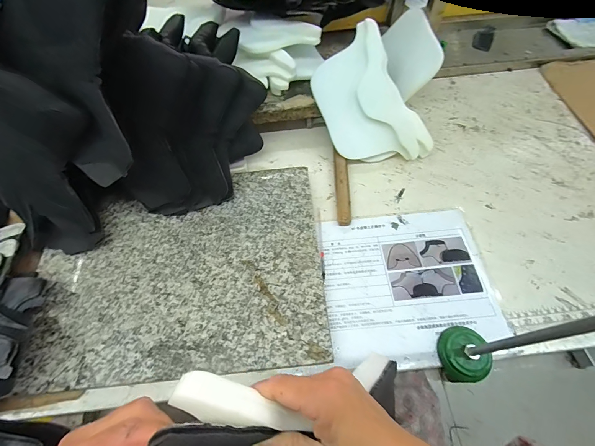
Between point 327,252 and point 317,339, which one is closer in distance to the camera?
point 317,339

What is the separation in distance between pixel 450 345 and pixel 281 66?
50.4cm

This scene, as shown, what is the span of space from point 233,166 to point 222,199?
76 mm

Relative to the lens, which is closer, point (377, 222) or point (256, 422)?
point (256, 422)

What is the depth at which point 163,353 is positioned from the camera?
352 mm

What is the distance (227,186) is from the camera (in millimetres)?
438

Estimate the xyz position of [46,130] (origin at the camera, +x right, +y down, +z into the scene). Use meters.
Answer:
(-0.267, -0.099, 0.312)

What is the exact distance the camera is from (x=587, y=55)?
61.4 centimetres

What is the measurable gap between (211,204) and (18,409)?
1.094 feet

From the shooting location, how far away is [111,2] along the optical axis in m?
0.282

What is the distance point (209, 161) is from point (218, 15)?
1.219 feet

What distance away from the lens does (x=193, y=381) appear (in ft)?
0.678

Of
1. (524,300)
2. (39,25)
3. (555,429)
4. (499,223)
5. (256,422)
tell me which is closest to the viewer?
(256,422)

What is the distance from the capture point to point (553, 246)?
16.72 inches

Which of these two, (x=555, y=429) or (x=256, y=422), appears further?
(x=555, y=429)

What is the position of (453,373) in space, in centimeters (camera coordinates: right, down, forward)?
(18.4, 17.8, 34.6)

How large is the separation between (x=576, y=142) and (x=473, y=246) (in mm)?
307

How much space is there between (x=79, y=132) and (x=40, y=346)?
0.871 feet

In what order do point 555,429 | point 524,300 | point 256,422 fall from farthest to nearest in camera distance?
1. point 555,429
2. point 524,300
3. point 256,422

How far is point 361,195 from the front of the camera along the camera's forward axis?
0.481 m

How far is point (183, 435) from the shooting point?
0.179 meters

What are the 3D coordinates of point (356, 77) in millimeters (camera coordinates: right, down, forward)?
(95, -235, 472)

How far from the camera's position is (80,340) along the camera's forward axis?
14.21 inches
